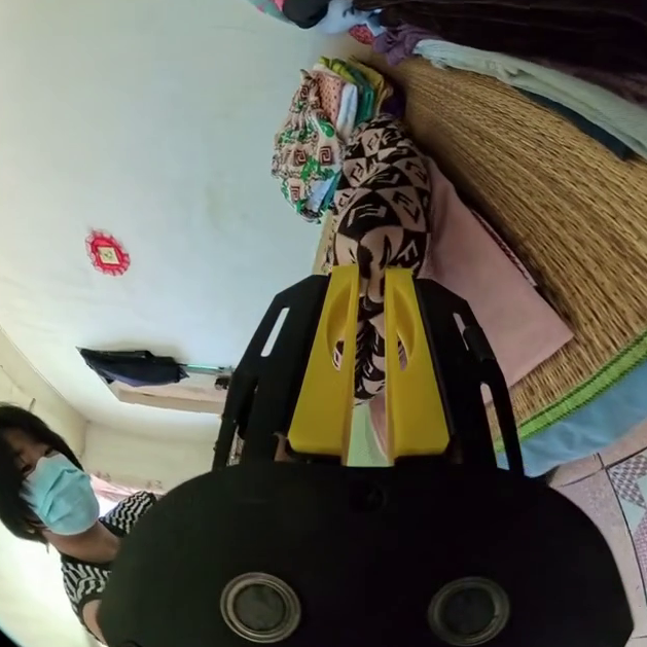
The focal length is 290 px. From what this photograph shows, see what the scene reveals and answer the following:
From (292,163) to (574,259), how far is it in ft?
2.005

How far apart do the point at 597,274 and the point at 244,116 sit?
1.084 metres

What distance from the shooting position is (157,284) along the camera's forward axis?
151.8 cm

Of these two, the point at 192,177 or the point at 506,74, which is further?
the point at 192,177

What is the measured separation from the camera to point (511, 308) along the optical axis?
0.204m

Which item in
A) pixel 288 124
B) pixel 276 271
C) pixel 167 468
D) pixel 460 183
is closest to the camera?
pixel 460 183

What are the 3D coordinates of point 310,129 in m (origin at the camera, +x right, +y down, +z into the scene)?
(-0.043, -0.426, 0.548)

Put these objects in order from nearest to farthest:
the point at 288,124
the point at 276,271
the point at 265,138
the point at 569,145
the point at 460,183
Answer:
the point at 569,145, the point at 460,183, the point at 288,124, the point at 265,138, the point at 276,271

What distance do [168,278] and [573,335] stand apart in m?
1.709

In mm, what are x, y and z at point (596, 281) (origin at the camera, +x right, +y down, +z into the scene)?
(189, -22, 141)

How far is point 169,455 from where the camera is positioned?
10.464 feet

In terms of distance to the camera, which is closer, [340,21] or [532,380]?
[532,380]

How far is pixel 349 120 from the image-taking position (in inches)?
18.77

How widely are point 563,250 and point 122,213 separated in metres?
1.531

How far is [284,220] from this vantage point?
1.229 metres

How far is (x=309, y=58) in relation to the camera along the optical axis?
2.193 ft

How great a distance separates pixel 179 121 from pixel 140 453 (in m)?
3.761

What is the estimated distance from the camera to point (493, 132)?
237 millimetres

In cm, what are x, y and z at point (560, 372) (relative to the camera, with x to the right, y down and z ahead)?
(18.1, 4.6, 17.5)

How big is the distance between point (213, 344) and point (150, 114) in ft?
5.143

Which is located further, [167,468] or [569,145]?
[167,468]

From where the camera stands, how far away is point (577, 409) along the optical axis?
0.160 m

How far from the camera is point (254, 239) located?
1309 mm
